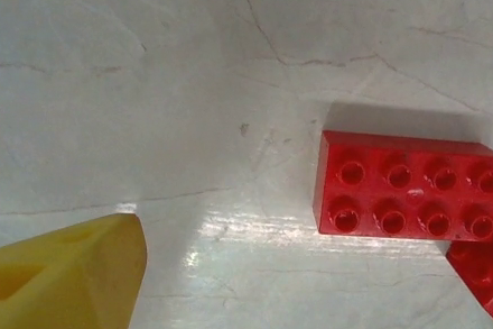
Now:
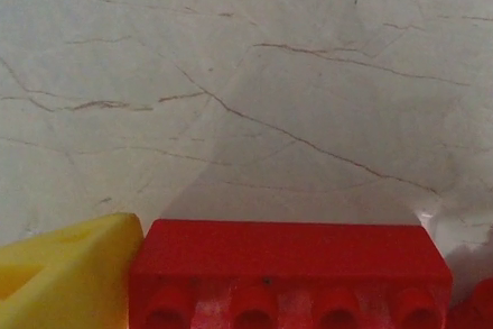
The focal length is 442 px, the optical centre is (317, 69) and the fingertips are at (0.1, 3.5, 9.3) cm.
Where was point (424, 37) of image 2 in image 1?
out of view
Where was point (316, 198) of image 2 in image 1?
[435, 123]
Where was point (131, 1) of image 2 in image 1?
[340, 1]
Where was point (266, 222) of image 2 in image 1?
[405, 137]
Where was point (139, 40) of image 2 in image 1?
[342, 24]
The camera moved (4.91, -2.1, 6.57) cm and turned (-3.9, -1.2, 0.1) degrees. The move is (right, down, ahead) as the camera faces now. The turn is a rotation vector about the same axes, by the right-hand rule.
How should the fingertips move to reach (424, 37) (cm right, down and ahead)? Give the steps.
Same point in image 1: out of view, so can't triangulate
Estimated depth ≈ 9.7 cm
Right of the camera = (x - centre x) × depth / focal length = (424 - 317) × 9.7 / 442 = 2.3 cm
Down from the camera = (y - centre y) × depth / focal length = (37 - 69) × 9.7 / 442 = -0.7 cm
From the fingertips = (right, down, depth) - fingertips = (2.3, -0.7, 9.7) - (0.1, 3.5, 9.3) = (2.2, -4.2, 0.4) cm
Between the fingers? no
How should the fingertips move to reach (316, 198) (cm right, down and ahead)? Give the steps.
Same point in image 1: (435, 123)
Lens distortion: small
Without the rotation = (435, 123) rotated by (3.9, 1.2, -0.1) degrees = (444, 93)
Disparity in x = 444 - 316 = 128 px
Pixels from centre = 444 - 317 = 127 px
Depth = (focal length × move right - pixels from centre × move ahead) / disparity = (442 × 4.91 - 127 × 6.57) / 128 = (2170.22 - 834.39) / 128 = 1335.83 / 128 = 10.4 cm
Right of the camera = (x - centre x) × depth / focal length = (316 - 317) × 10.4 / 442 = 0.0 cm
Down from the camera = (y - centre y) × depth / focal length = (198 - 69) × 10.4 / 442 = 3.0 cm
From the fingertips = (right, down, depth) - fingertips = (0.0, 3.0, 10.4) - (0.1, 3.5, 9.3) = (-0.1, -0.5, 1.1) cm
Between the fingers? maybe
